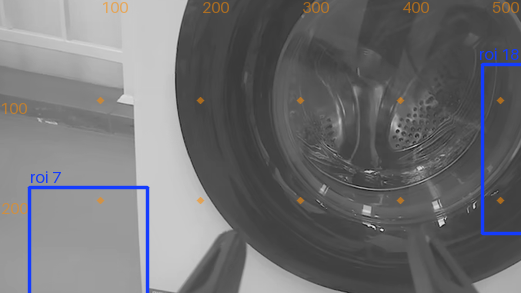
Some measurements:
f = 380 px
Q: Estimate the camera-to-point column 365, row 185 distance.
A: 502 mm
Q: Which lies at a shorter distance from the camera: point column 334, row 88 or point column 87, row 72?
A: point column 334, row 88
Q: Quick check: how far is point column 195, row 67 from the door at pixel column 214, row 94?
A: 32 mm
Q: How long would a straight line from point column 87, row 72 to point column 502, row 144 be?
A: 1461 mm
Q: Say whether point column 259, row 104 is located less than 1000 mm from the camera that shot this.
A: yes
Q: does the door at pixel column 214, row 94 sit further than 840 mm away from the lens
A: no
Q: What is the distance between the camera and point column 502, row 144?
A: 425 mm
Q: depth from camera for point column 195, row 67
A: 415 mm
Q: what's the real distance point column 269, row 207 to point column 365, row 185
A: 138 mm
